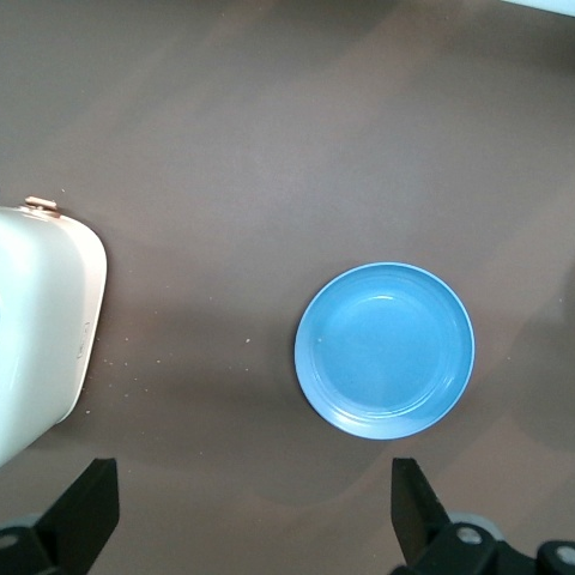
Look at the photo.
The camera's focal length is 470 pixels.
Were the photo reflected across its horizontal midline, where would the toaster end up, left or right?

Left.

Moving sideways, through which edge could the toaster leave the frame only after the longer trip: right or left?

Right.

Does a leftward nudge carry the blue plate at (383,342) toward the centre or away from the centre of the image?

Toward the centre.

